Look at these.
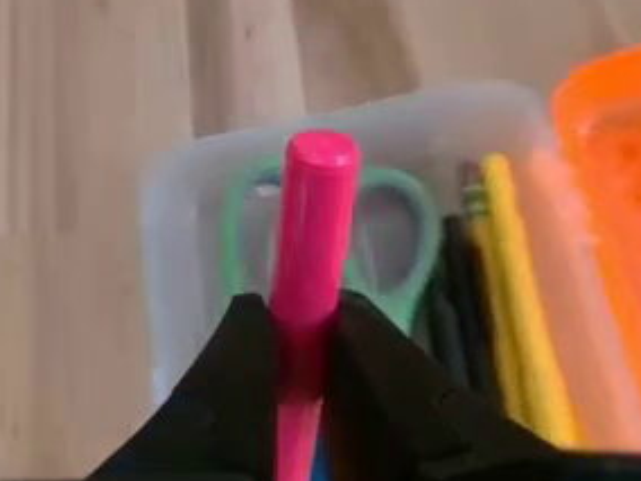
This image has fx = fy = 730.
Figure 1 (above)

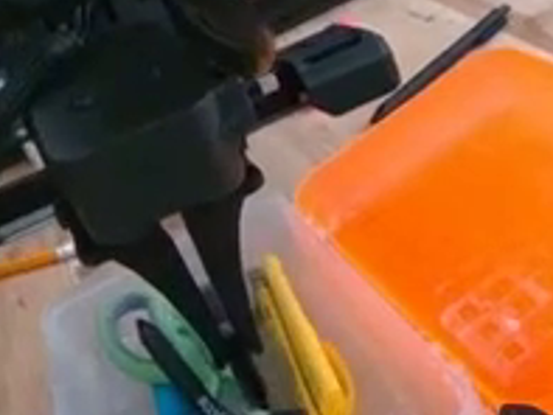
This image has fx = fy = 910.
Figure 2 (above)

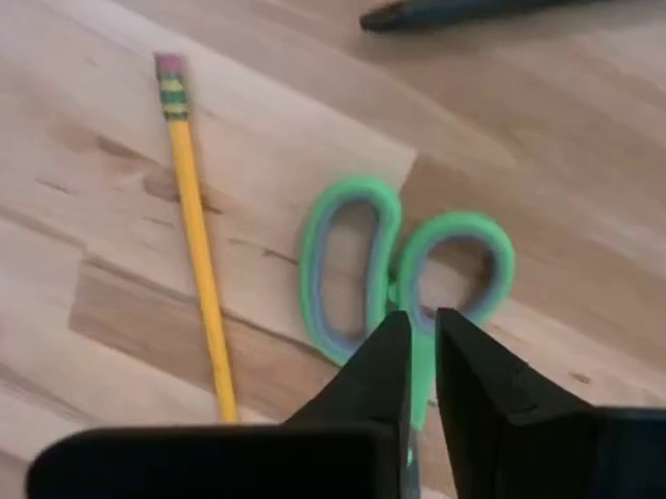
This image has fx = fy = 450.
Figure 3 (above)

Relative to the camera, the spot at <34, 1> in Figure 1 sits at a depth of 12.0 in.
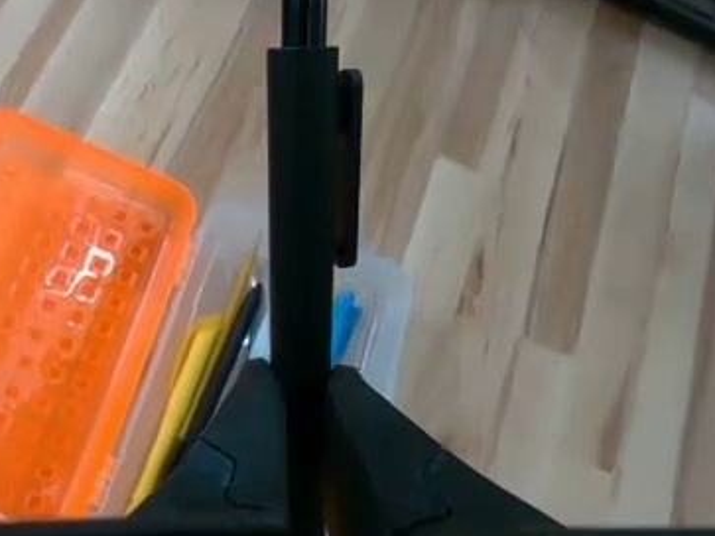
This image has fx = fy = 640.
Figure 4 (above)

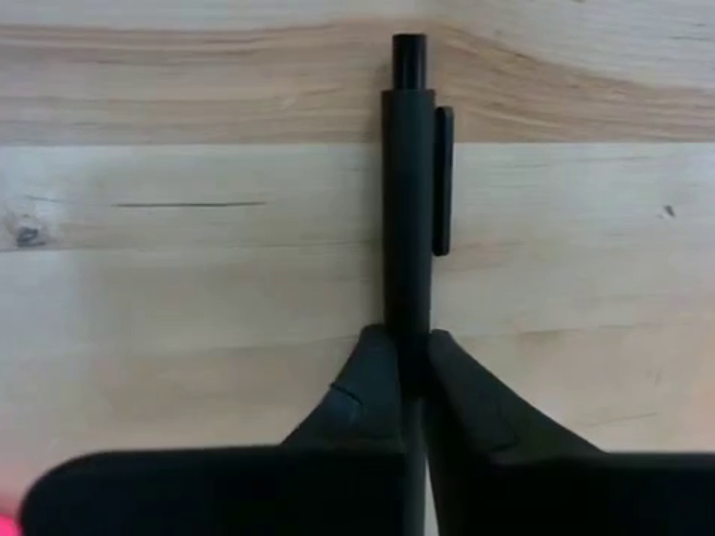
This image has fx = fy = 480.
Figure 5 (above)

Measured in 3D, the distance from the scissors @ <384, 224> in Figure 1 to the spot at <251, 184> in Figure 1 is 1.8 in.
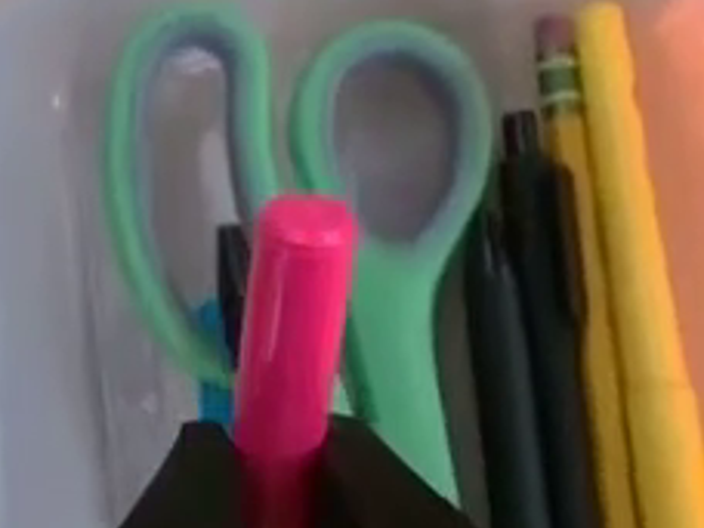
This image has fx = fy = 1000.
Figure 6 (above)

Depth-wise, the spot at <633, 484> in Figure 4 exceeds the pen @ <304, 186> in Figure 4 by 13.7 in.
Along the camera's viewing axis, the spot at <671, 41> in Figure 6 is 7.5 in out.
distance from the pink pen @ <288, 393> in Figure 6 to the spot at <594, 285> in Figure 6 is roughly 4.3 in
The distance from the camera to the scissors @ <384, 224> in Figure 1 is 9.8 in.
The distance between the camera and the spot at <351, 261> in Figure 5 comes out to 3.8 in.
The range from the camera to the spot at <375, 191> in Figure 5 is 3.6 in.
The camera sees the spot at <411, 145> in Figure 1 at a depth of 9.8 in.
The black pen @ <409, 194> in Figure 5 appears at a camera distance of 3.4 in.
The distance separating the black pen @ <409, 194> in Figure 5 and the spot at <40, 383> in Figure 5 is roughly 3.3 in.
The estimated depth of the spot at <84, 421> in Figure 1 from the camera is 9.9 in.
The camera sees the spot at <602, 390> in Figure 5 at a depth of 4.4 in.
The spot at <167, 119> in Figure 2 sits 9.7 in from the camera.
